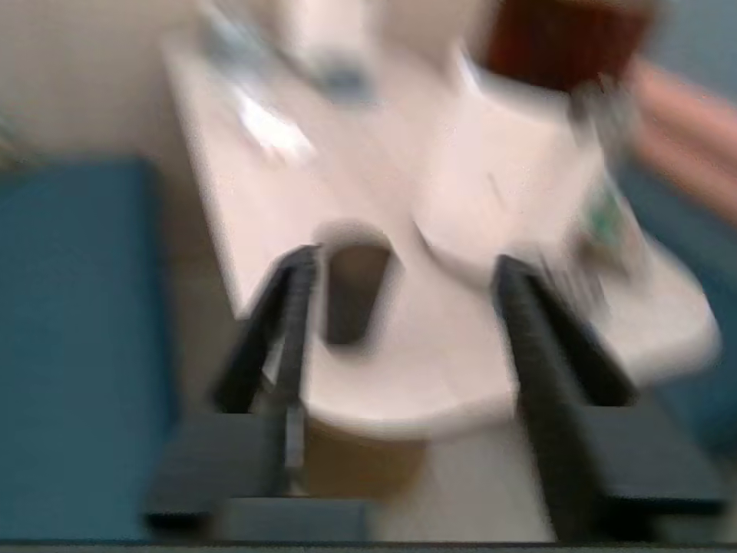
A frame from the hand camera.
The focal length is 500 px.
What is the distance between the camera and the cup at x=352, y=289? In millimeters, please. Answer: Its depth is about 479 mm.
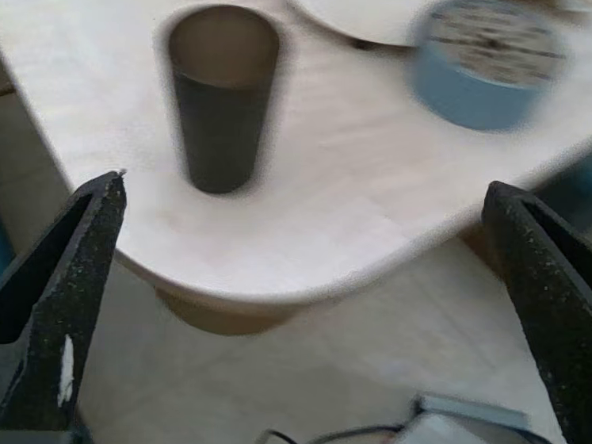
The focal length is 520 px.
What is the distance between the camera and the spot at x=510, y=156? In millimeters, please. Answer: Its depth is about 452 mm.
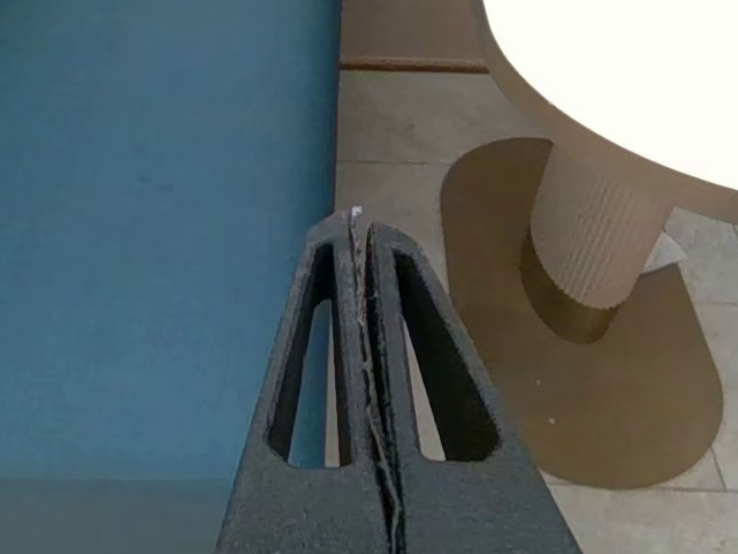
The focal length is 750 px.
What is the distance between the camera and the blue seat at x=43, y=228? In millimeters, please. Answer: Its depth is about 710 mm.
